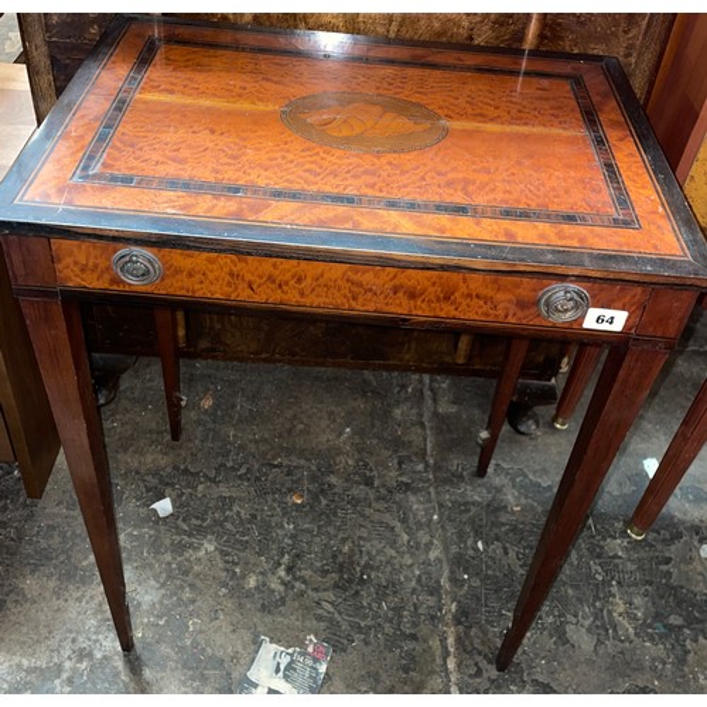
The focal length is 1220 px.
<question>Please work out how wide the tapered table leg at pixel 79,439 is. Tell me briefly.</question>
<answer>Looks like 4 cm.</answer>
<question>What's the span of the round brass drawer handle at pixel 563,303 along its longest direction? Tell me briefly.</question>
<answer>close to 4 cm</answer>
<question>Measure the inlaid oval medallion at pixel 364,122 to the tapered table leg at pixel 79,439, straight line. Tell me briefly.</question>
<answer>Roughly 39 cm in a straight line.</answer>
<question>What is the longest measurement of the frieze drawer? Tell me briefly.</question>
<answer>About 48 cm.</answer>
